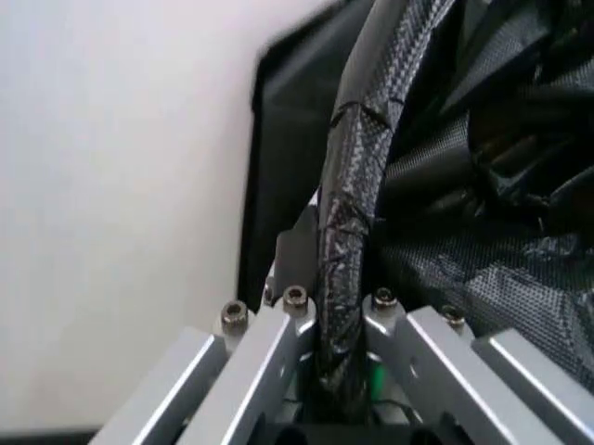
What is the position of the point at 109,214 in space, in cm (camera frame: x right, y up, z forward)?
(-20.7, 0.8, 32.9)

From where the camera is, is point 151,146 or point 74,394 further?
point 74,394

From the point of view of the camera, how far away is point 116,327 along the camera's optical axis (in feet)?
1.233

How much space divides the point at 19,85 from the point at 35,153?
1.87 inches

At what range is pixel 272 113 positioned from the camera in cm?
29.8

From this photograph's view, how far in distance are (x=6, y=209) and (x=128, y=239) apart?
112 millimetres

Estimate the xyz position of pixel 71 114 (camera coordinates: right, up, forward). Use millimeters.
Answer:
(-221, 81, 290)

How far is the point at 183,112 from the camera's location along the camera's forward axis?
316 mm

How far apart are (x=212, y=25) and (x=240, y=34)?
0.029 m

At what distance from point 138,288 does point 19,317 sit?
0.128 metres

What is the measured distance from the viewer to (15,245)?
1.030ft

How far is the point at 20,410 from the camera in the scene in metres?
0.377

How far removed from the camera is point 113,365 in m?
0.393

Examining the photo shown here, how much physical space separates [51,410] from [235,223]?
308 mm

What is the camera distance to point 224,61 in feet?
1.018

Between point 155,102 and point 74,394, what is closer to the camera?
point 155,102

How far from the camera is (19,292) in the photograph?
1.083 feet

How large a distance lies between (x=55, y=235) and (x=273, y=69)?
0.886 feet

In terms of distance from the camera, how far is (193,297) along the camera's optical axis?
390mm

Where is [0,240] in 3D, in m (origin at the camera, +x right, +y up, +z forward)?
(-0.309, -0.012, 0.309)
